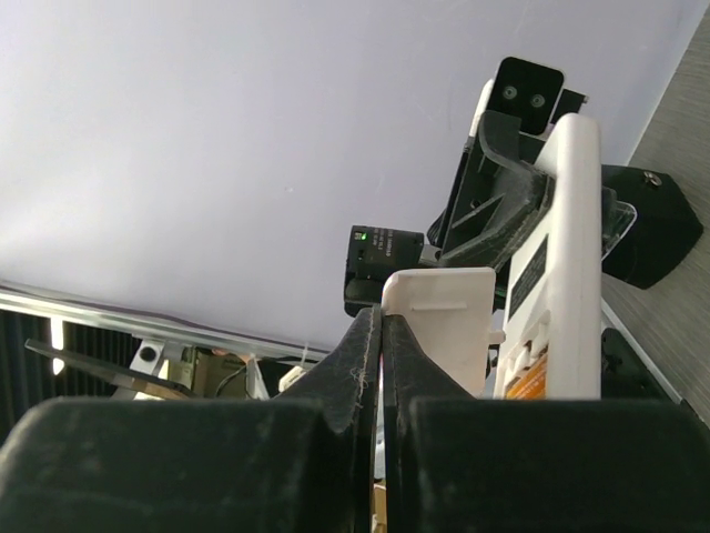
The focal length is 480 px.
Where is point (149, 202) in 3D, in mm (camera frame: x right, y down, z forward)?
(-294, -91, 711)

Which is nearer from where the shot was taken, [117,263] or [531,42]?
[531,42]

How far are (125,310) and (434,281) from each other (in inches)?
30.04

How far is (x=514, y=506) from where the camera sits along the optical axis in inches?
1.16

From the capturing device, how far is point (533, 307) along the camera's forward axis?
15.6 cm

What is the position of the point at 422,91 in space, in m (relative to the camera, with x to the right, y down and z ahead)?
(0.087, -0.226, 0.615)

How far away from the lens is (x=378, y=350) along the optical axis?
0.356 ft

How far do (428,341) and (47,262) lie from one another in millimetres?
789

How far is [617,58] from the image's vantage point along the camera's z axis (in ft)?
1.881

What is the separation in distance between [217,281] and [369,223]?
10.16 inches

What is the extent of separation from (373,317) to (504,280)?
121mm

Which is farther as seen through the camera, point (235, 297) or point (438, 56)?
point (235, 297)

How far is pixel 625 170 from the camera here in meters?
0.482

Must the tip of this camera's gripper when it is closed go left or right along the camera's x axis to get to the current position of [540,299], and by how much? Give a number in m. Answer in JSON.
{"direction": "right", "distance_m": 0.052}

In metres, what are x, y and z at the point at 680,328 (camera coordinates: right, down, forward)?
(0.310, 0.059, 0.431)

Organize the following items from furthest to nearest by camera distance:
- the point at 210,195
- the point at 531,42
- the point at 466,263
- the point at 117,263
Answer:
the point at 117,263 > the point at 210,195 > the point at 531,42 > the point at 466,263

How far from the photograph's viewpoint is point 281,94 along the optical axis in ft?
2.066

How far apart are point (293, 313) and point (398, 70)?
0.405 m

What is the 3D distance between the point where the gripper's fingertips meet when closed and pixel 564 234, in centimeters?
6.6

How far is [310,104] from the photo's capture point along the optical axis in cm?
63.4

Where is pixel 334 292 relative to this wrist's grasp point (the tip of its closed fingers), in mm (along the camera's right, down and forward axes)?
(-39, 24, 617)

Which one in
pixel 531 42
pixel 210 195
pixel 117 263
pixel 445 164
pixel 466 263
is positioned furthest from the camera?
pixel 117 263

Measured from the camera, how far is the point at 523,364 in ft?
0.505

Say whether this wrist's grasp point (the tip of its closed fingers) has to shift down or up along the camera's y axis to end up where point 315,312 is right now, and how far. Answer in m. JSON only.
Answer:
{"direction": "down", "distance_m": 0.057}

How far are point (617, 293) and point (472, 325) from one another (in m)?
0.477

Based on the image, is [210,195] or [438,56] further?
[210,195]

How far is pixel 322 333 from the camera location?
0.806m
